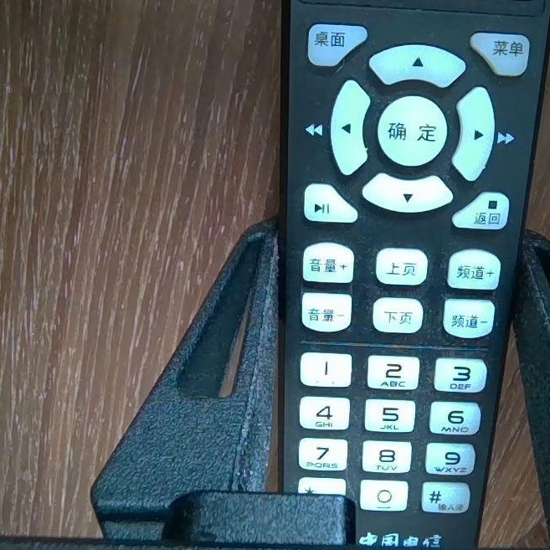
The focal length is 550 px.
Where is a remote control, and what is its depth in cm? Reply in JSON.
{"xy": [419, 21], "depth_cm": 9.9}
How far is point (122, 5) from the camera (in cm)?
11.6
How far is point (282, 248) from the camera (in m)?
0.113
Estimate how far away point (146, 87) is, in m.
0.122
